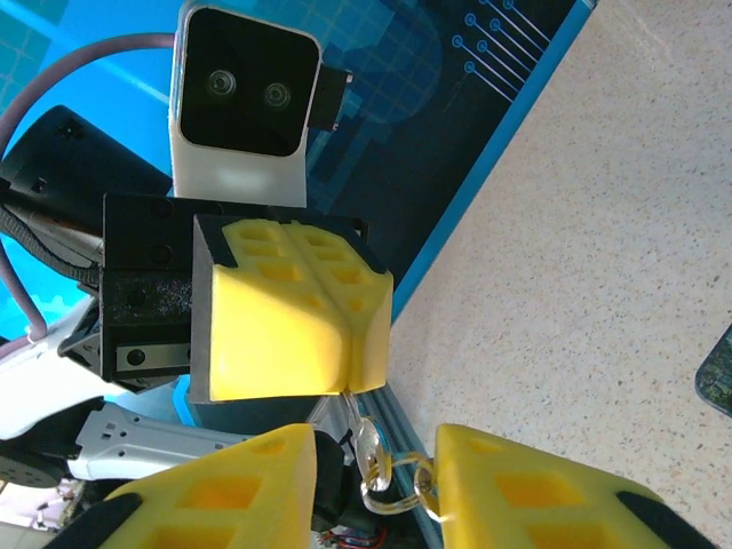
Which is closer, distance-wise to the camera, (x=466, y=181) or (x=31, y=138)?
(x=31, y=138)

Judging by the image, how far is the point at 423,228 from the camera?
0.783 m

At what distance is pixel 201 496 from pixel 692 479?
33.6 centimetres

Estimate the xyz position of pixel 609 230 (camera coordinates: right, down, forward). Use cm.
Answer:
(23.8, -4.8, 43.9)

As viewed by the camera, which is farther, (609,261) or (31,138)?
(609,261)

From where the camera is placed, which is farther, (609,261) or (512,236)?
(512,236)

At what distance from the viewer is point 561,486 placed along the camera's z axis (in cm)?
6.6

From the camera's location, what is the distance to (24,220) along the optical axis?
0.634 ft

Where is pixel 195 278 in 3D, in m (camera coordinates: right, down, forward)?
(-0.049, 0.000, 0.126)

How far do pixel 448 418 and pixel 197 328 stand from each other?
441mm

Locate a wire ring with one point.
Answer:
(403, 493)

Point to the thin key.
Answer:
[368,437]

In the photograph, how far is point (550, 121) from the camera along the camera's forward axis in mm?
614

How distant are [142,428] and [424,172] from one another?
0.554m

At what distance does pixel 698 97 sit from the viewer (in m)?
0.421

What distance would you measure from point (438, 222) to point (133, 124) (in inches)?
19.30

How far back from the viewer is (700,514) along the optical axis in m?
0.276

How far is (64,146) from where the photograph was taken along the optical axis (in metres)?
0.191

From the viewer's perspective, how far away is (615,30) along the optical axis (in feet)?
1.901
